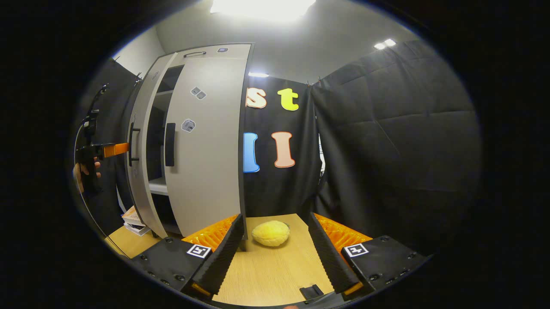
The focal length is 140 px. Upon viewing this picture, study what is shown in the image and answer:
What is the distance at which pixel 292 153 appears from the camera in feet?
3.318

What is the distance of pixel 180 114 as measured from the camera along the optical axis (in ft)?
1.030

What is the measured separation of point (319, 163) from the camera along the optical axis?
1.039 m

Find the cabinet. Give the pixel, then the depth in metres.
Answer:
(189,137), 0.339 metres

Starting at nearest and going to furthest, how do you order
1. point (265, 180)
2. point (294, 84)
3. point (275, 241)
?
point (275, 241)
point (265, 180)
point (294, 84)

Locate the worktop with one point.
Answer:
(266,274)

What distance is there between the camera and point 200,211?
1.225 ft

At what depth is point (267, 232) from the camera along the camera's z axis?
1.782 feet

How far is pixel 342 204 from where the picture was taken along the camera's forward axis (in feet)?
2.507

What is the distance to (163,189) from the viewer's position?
0.418 metres

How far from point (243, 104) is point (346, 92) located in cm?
74.1

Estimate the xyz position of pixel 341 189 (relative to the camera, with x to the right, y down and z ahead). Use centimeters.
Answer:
(42.7, 23.2, 79.7)

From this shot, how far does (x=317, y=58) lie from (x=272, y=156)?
1686 millimetres

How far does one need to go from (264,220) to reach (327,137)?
2.634 ft

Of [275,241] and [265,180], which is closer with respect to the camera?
[275,241]

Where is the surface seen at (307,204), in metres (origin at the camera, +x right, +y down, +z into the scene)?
(0.254, 0.421, 1.019)

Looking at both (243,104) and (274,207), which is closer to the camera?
(243,104)

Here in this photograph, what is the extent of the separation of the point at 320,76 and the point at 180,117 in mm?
1272

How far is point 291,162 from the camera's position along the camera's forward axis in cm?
99.9
